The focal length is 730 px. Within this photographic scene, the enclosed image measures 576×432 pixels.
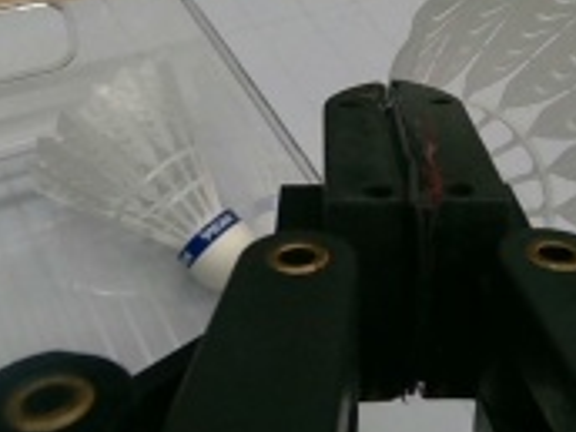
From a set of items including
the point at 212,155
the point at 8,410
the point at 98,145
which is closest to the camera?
the point at 8,410

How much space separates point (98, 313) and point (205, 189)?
5.8 centimetres

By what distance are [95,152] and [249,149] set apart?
8.7 cm

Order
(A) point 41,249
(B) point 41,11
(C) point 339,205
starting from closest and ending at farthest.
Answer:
(C) point 339,205 < (A) point 41,249 < (B) point 41,11

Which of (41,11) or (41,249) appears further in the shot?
(41,11)

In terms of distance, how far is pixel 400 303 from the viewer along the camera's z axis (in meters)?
0.090

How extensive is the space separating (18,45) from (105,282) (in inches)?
5.30

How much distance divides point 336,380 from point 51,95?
288mm

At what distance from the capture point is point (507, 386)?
80mm

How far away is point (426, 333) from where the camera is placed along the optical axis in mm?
89

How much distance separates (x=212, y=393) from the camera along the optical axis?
61 mm

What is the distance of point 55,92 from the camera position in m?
0.324

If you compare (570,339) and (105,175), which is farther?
(105,175)

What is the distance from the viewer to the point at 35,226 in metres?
0.283

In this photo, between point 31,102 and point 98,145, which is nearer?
point 98,145

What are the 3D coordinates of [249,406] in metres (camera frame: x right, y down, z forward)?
(-0.003, 0.015, 0.060)

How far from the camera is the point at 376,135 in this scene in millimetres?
107

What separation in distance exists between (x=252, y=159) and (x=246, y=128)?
18 millimetres

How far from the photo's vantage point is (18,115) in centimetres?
31.3

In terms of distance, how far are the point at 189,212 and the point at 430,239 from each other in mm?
172

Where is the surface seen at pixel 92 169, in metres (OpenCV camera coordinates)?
(-0.064, -0.016, 0.247)

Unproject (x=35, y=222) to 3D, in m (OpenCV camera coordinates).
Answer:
(-0.095, 0.002, 0.283)

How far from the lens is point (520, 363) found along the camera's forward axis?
73 millimetres
